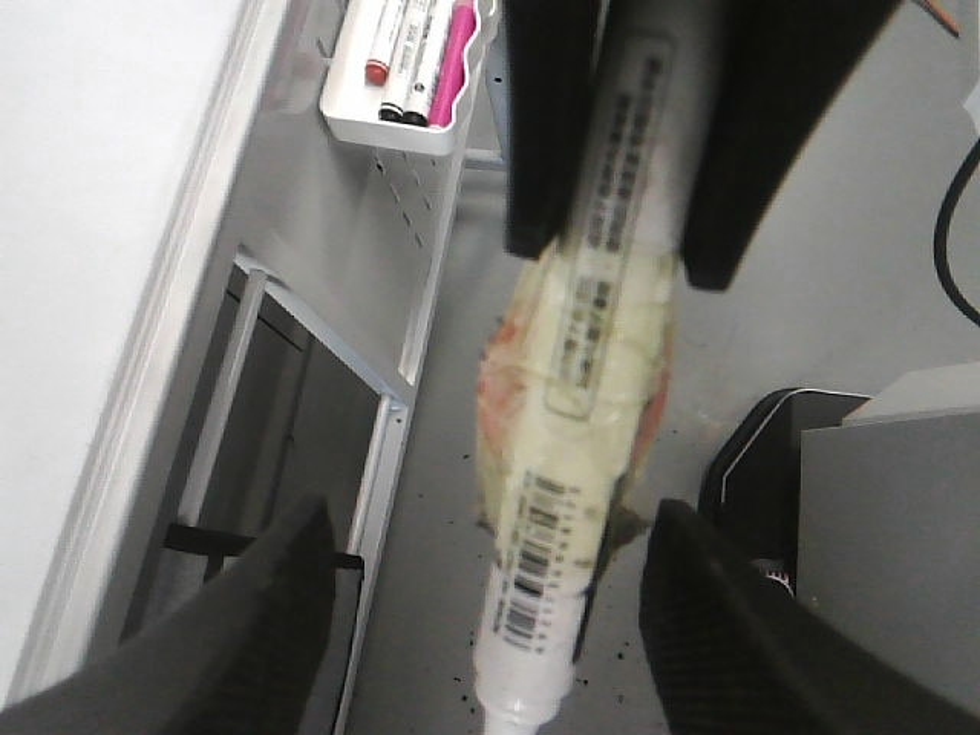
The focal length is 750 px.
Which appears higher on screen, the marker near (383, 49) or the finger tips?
The marker near (383, 49) is higher in the photo.
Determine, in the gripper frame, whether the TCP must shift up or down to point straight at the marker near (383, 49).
Move up.
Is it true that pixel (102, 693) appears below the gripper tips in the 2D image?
Yes.
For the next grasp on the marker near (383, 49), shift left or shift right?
For the marker near (383, 49), it's left.
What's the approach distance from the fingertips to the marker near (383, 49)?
The marker near (383, 49) is 0.418 m ahead.
